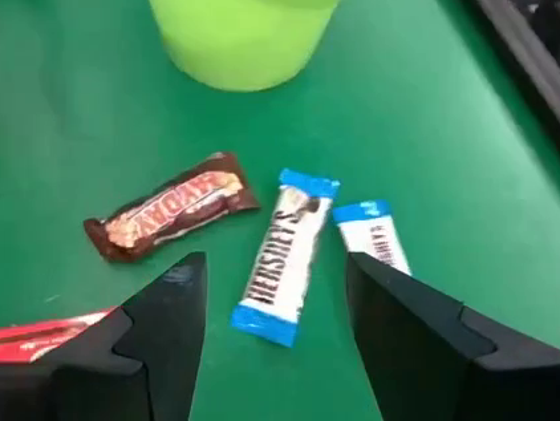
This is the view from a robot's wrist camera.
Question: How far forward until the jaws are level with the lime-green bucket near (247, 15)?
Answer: Approximately 5.3 inches.

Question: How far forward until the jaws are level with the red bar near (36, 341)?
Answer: Approximately 2.6 inches.

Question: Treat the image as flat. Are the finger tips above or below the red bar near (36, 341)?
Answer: The finger tips appear above the red bar near (36, 341) in the image.

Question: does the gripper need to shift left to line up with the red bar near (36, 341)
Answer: Yes.

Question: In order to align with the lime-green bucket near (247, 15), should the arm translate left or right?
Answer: Left for the lime-green bucket near (247, 15).

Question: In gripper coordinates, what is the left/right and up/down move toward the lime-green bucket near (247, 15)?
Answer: It's 0.4 inches left and 2.7 inches up in the gripper's frame.

